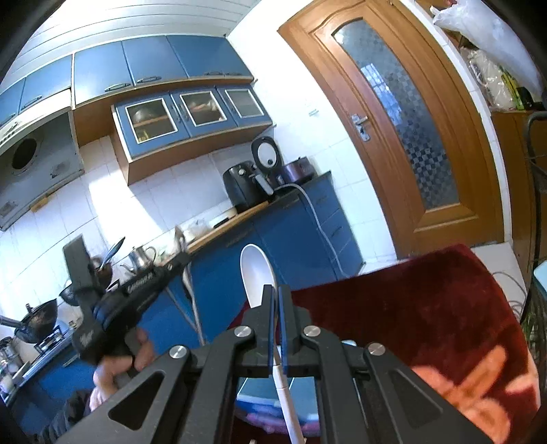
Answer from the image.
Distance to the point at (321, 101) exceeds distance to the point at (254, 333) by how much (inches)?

42.3 inches

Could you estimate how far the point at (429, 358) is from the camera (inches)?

6.7 inches

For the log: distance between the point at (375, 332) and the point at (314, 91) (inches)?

56.2 inches

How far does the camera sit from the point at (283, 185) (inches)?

52.8 inches

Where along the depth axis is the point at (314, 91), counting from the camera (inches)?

44.8 inches

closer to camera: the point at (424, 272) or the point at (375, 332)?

The point at (375, 332)

